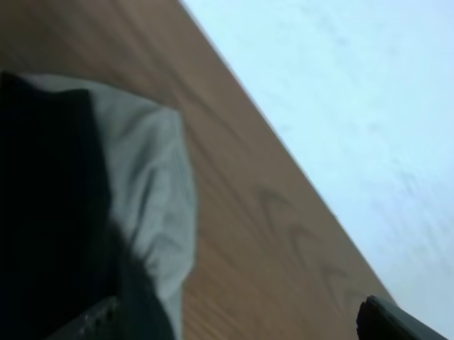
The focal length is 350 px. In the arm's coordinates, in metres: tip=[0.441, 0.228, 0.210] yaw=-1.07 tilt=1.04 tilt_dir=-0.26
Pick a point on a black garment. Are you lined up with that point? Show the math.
Black garment: pixel (15, 256)
Spot straight below the gripper: (43, 289)
Gap right in the picture ≈ -0.014 m
Gap up in the picture ≈ 0.017 m
Picture right, in the arm's axes = (cos(yaw), sin(yaw)) = (cos(-1.07), sin(-1.07)) = (0.480, -0.877)
Picture up, in the arm's axes = (-sin(yaw), cos(yaw)) = (0.877, 0.480)
Move = gap right × picture right + gap up × picture up = -0.014 × (0.480, -0.877) + 0.017 × (0.877, 0.480) = (0.008, 0.020) m
Target = tip + move = (0.441, 0.228) + (0.008, 0.020) = (0.449, 0.248) m
Distance to move = √(0.008² + 0.020²) = 0.022 m
Lined up (within 0.02 m)? 0.022 ≥ 0.02, so no
